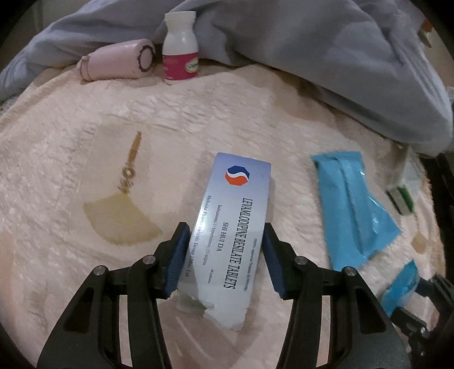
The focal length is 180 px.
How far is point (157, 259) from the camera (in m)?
0.077
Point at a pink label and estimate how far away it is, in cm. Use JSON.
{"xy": [178, 67], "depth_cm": 18.5}
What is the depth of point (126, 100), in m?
0.170
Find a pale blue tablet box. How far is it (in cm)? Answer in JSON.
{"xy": [227, 239], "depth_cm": 10.6}
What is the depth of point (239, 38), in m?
0.180
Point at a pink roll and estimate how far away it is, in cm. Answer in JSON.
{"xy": [115, 60], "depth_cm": 16.9}
